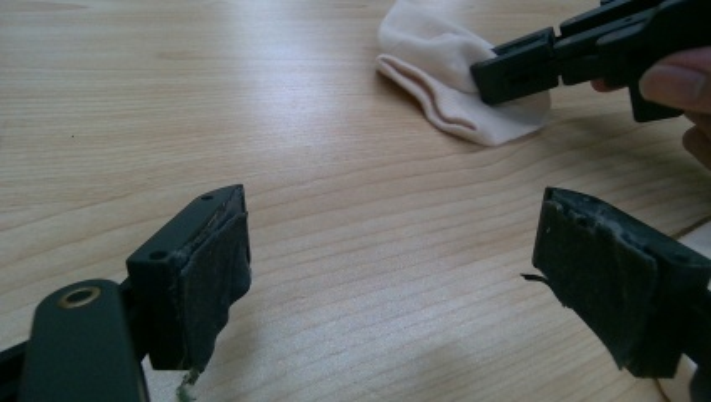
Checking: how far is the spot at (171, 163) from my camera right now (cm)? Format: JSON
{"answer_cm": 14.3}
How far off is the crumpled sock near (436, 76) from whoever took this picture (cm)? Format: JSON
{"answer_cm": 20.0}
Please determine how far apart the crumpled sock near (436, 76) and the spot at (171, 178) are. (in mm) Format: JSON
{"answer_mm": 143}
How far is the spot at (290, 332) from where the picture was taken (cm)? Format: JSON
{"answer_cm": 11.0}
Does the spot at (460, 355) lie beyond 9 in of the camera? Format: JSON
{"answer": false}
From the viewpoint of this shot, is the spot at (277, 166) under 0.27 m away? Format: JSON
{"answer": true}
